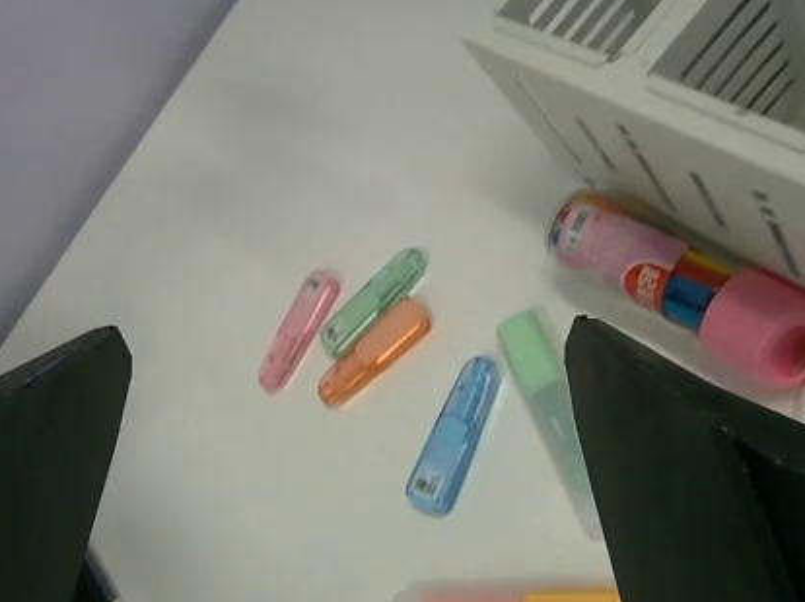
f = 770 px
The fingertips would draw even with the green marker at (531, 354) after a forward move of 12.6 centimetres.
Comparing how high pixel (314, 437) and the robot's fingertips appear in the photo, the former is lower.
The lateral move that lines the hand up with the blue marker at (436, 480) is 3.8 centimetres to the right.
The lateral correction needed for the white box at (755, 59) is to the right.
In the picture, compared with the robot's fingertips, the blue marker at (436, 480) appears lower.
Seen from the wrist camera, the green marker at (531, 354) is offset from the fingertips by 8.7 centimetres to the right.
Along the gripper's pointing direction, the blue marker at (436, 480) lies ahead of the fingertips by 7.7 centimetres.
